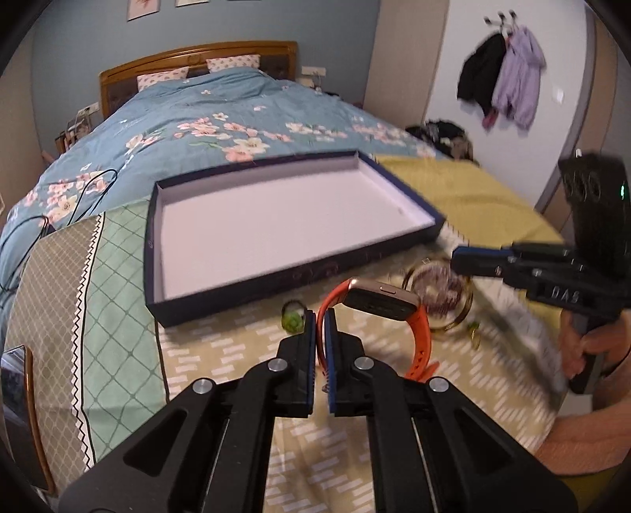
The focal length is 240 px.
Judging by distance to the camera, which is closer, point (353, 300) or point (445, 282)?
point (353, 300)

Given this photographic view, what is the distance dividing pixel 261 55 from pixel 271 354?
2.283m

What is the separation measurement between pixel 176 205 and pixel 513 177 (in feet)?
5.911

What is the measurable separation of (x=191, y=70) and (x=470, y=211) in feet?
7.118

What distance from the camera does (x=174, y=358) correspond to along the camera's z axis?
0.456ft

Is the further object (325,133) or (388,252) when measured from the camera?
(325,133)

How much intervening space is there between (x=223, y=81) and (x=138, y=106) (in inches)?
25.61

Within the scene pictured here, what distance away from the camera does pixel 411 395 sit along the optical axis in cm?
6.6

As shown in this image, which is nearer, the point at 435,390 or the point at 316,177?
the point at 435,390

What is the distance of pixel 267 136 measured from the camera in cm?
62.4

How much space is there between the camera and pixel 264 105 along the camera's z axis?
40.00 inches

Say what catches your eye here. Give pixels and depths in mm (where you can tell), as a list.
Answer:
- bangle (457, 320)
- tray (156, 252): 189 mm
- orange watch (420, 336): 126 mm

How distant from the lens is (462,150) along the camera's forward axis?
1.395 metres

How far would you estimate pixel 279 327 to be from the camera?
6.76 inches

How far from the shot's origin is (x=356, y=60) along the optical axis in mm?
1951

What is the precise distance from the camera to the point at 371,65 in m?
2.006

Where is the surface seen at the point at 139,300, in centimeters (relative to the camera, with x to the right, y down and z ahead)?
(-15.2, 3.9, 16.3)

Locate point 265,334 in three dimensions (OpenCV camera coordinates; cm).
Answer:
(-3.8, 5.8, 16.6)
